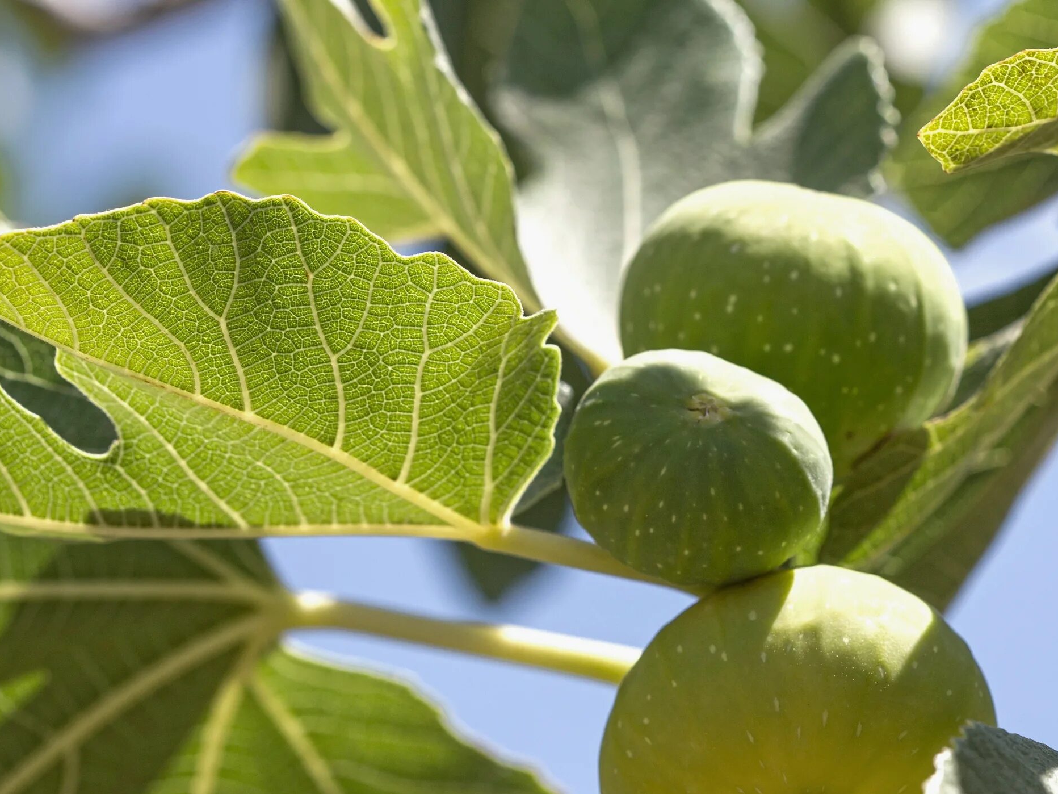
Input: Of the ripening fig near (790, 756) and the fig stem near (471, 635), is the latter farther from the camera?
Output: yes
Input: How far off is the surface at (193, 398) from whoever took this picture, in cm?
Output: The surface at (193, 398) is at a depth of 27.9 cm.
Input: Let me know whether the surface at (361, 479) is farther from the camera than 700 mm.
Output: no
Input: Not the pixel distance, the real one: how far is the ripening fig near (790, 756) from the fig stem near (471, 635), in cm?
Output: Going straight from the ripening fig near (790, 756) to the fig stem near (471, 635) covers 7.9 cm.
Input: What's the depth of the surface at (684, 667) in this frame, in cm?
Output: Seen from the camera, the surface at (684, 667) lies at a depth of 26.8 cm.
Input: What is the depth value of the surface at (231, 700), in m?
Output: Relative to the camera, the surface at (231, 700) sits at a depth of 0.361 m.
